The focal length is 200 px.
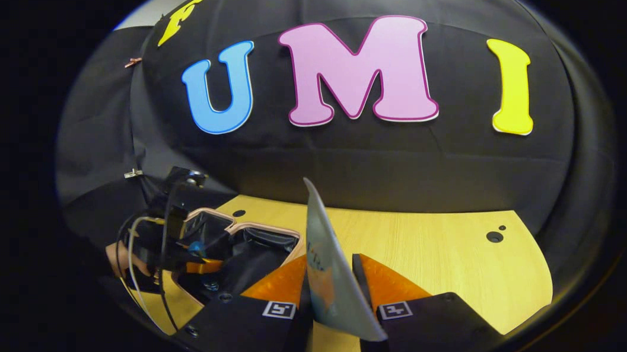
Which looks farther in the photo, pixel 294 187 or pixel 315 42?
pixel 294 187

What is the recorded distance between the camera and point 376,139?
42.9cm

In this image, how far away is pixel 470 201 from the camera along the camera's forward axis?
1.353 ft

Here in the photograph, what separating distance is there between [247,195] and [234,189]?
62 millimetres

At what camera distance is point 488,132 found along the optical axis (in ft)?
0.980

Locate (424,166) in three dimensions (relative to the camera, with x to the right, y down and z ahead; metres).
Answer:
(0.278, -0.025, 0.420)

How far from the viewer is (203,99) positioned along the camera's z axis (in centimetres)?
50.6

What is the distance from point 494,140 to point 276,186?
2.265ft

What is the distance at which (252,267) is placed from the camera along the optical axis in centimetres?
41.9

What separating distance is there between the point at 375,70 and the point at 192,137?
0.705 m

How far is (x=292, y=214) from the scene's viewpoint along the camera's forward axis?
649mm

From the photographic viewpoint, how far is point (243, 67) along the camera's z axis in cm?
42.6

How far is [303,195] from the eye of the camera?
2.112 feet

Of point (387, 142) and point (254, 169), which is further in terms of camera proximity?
point (254, 169)

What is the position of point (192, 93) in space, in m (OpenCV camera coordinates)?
(-0.434, -0.316, 0.506)

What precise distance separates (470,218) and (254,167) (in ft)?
2.378
